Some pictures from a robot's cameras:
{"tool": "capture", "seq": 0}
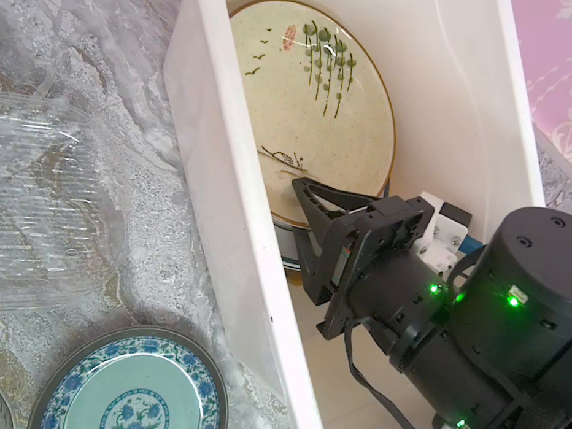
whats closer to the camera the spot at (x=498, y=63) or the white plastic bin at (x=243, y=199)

the white plastic bin at (x=243, y=199)

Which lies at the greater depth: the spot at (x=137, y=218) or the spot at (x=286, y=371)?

the spot at (x=137, y=218)

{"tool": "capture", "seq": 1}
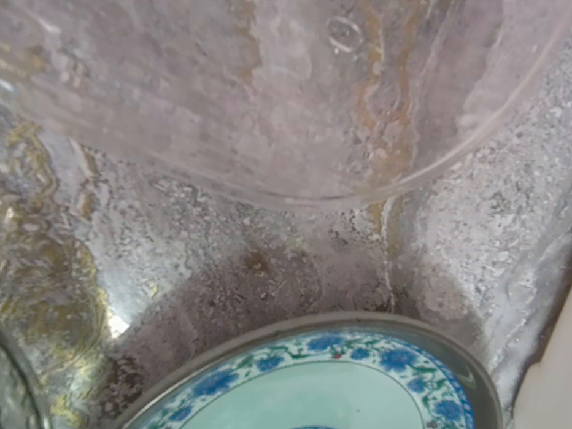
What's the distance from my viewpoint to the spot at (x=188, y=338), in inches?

4.6 inches

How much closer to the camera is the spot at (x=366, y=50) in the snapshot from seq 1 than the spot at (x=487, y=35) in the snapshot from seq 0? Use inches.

8.2 inches

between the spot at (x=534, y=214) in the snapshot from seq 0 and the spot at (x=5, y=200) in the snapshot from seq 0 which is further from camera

the spot at (x=5, y=200) in the snapshot from seq 0

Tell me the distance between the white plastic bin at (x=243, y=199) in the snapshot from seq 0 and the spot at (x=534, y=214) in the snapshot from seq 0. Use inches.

5.5 inches

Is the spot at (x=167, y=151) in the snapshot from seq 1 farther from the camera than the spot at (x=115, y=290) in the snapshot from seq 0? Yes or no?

no

